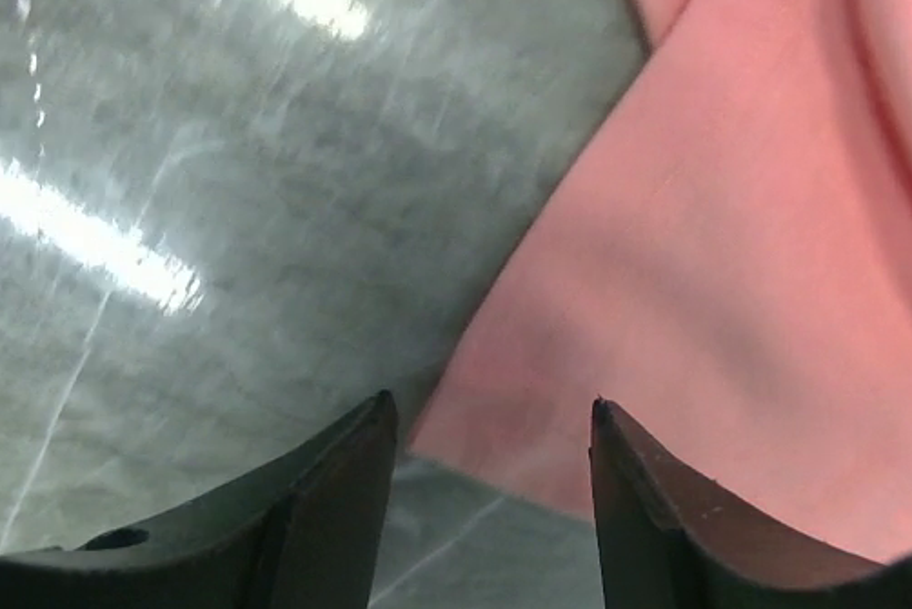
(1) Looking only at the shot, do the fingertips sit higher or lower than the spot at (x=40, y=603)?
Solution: higher
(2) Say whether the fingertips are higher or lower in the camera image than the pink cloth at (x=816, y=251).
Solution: lower
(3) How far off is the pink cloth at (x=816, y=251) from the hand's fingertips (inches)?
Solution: approximately 3.4 inches
